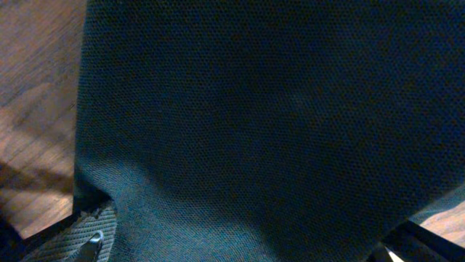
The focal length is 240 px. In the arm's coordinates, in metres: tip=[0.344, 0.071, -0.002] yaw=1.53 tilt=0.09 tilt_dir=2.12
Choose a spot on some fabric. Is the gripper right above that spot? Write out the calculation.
Fabric: pixel (270, 138)
Spot straight below the gripper: (229, 216)
Gap right in the image ≈ 0.014 m
Gap up in the image ≈ 0.036 m
Image right, in the arm's axes = (cos(yaw), sin(yaw)) = (cos(1.53), sin(1.53)) = (0.041, 0.999)
Image up, in the arm's axes = (-sin(yaw), cos(yaw)) = (-0.999, 0.041)
Move = gap right * image right + gap up * image up = 0.014 * (0.041, 0.999) + 0.036 * (-0.999, 0.041) = (-0.035, 0.015) m
Goal = tip + move = (0.344, 0.071) + (-0.035, 0.015) = (0.309, 0.086) m
Distance to move = sqrt((-0.035)^2 + 0.015^2) = 0.038 m
Lined up (within 0.02 m)? 0.038 >= 0.02, so no
